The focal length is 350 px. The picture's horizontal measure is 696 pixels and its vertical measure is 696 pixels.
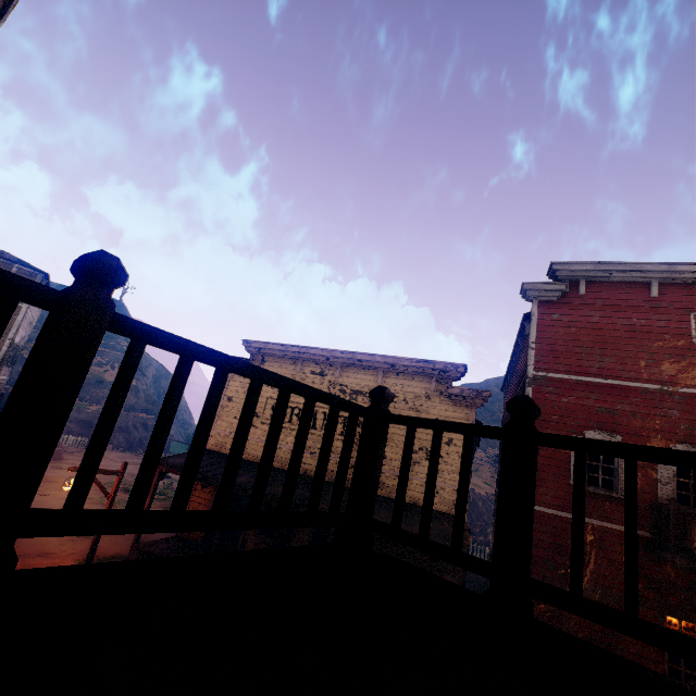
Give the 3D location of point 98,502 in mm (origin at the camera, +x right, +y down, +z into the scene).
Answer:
(-13055, 8106, 18203)

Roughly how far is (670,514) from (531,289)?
7089 millimetres

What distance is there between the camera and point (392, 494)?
445 inches

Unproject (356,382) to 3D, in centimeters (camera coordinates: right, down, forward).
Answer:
(30, 128, 1297)

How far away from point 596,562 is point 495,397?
167ft

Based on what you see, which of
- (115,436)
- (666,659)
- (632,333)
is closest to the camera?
(666,659)

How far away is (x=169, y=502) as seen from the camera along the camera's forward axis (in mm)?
21328

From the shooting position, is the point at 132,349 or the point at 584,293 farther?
the point at 584,293

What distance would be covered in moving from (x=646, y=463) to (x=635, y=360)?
9.73 ft

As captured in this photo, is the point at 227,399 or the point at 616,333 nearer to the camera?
the point at 616,333

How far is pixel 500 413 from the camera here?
53.3 meters

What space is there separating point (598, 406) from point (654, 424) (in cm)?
135

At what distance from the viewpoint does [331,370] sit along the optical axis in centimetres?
1348

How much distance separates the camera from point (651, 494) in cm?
930

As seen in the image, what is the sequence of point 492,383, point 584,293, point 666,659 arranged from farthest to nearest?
point 492,383 > point 584,293 > point 666,659

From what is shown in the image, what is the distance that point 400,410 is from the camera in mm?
12102

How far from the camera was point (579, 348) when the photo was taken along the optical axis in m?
11.0

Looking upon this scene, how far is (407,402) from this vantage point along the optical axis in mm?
12102

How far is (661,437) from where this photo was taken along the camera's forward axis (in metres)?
9.62

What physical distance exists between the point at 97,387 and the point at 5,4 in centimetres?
4409

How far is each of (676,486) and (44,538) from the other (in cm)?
2056

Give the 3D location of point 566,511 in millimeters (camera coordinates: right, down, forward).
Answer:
(6124, 4597, 9773)

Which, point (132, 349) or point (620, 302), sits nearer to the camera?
point (132, 349)
